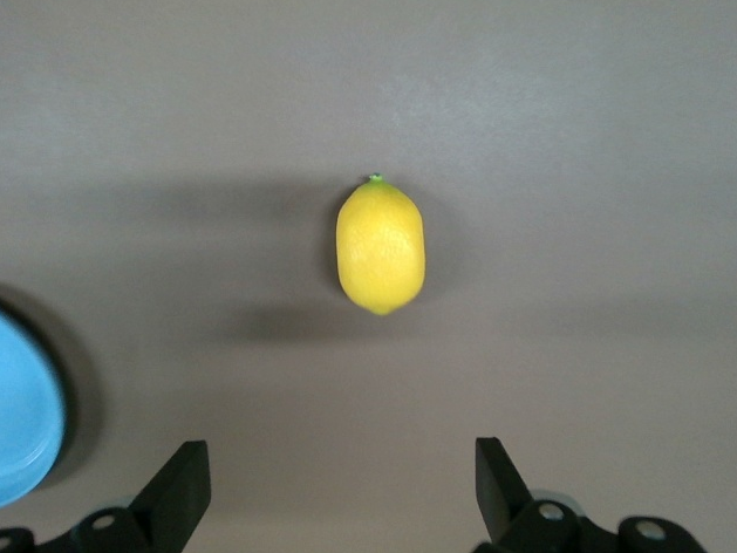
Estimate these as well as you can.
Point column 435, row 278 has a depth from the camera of 34.1 centimetres.
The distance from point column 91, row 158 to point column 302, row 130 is 15.5 centimetres.
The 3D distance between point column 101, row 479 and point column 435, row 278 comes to 34.1 centimetres.
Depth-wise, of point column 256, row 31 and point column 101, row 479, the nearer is point column 256, row 31.
